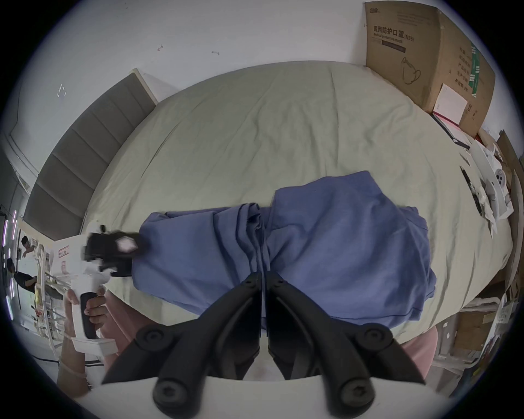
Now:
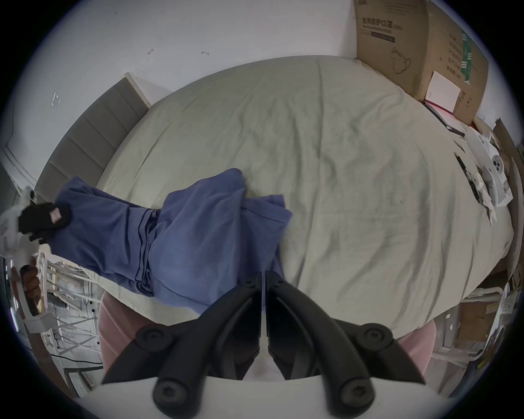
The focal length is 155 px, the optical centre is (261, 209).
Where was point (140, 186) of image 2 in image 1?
[147, 185]
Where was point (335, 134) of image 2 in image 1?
[351, 144]
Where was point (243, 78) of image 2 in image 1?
[255, 81]
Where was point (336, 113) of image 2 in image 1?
[351, 123]
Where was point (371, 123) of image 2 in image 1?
[384, 134]
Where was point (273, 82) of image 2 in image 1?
[286, 86]
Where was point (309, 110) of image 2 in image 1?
[324, 117]
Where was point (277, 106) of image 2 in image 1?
[292, 111]
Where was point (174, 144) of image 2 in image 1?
[185, 143]
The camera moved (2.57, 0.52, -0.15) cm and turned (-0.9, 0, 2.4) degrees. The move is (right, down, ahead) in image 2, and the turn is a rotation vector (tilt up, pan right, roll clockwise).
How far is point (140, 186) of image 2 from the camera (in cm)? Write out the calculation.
In image 1: (147, 185)
Lens distortion: too large to triangulate
Depth: about 31.3 cm
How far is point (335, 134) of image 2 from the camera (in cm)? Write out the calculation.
In image 1: (351, 144)
Lens distortion: too large to triangulate
Depth: about 24.0 cm
